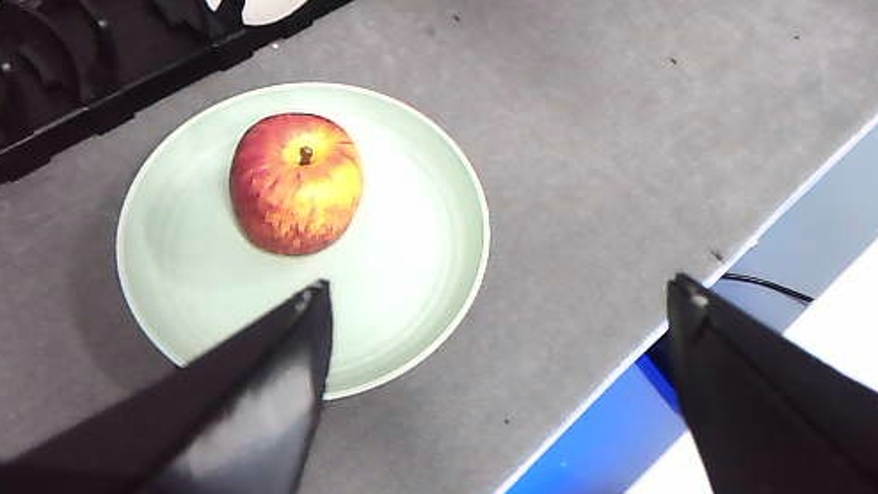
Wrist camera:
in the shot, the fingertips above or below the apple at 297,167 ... below
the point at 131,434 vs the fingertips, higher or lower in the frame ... lower
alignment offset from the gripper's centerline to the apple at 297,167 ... left: 10.7 centimetres and down: 9.0 centimetres
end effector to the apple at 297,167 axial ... 27.8 centimetres
